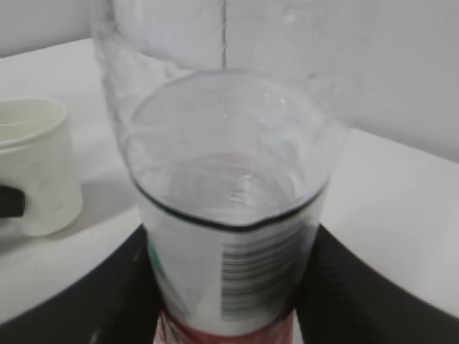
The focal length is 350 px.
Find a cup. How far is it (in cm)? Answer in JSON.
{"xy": [31, 164], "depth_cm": 25.1}
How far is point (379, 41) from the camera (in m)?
0.396
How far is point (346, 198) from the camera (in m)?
0.311
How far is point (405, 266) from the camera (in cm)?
24.6
